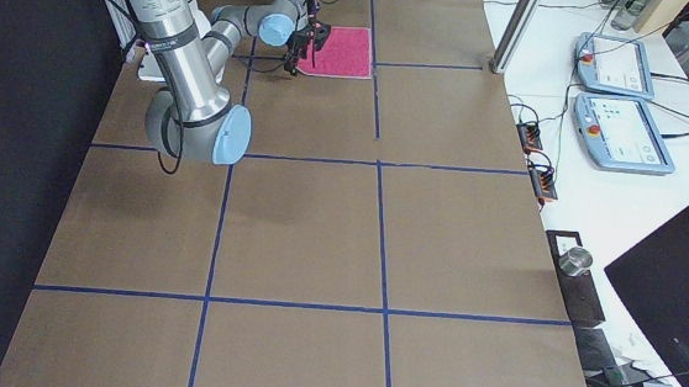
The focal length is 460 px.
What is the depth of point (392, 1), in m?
1.66
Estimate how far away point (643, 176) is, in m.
1.33
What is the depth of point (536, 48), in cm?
167.6
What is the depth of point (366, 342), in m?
0.97
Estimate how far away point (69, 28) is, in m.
1.27
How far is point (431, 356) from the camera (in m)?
0.95
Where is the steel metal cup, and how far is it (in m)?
(577, 261), 1.093 m
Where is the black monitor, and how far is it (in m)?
(651, 277), 0.885 m
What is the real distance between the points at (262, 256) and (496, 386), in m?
0.56
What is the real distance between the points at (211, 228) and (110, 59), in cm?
80.8
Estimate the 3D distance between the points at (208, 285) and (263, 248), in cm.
15.4
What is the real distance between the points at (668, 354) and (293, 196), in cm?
84.4
